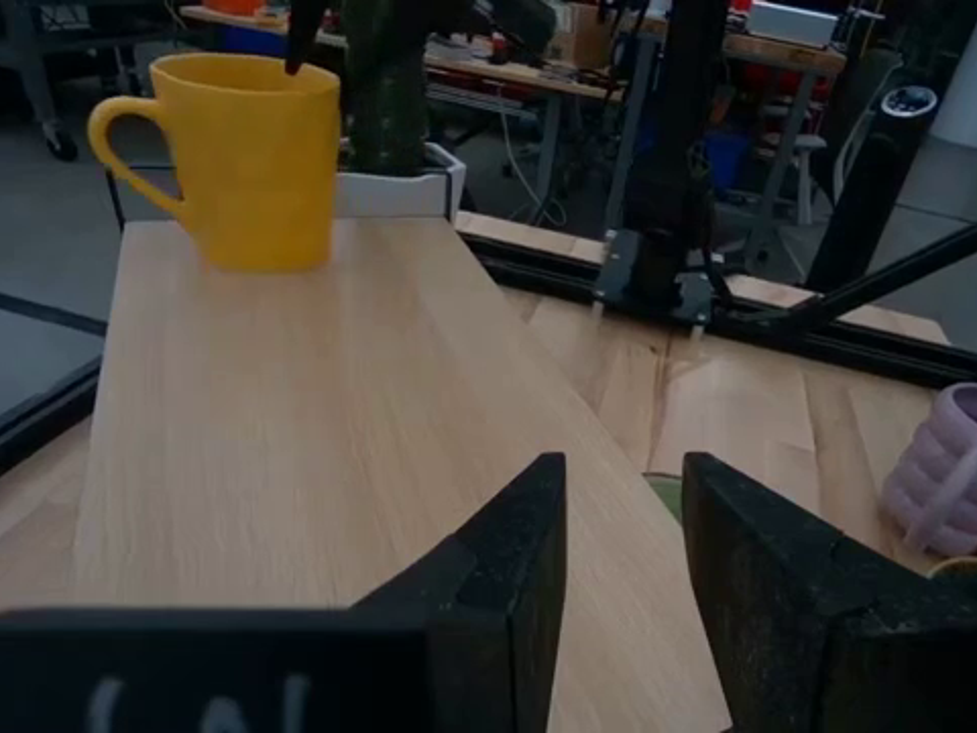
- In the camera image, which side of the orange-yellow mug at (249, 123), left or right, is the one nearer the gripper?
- Right
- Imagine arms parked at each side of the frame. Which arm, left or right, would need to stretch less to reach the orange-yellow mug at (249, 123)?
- Left
